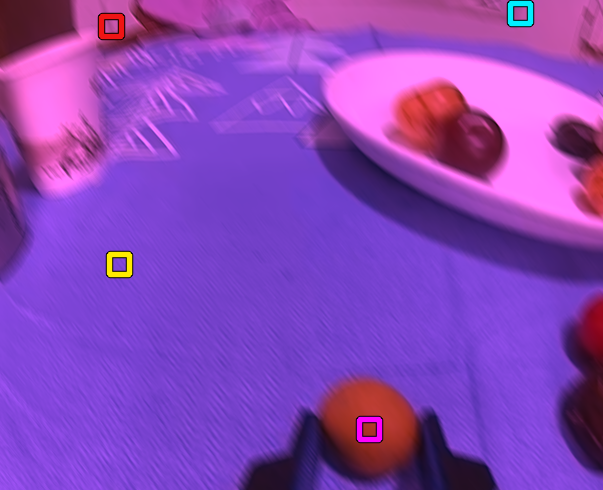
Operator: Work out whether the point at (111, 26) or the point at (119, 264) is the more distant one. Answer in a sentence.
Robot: I'd go with the point at (111, 26).
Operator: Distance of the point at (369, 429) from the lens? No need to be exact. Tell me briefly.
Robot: Estimated at 10 cm.
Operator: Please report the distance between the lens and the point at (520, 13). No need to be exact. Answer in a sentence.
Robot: It's 116 cm away.
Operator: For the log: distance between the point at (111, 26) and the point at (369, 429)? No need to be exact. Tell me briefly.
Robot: About 142 cm, straight-line.
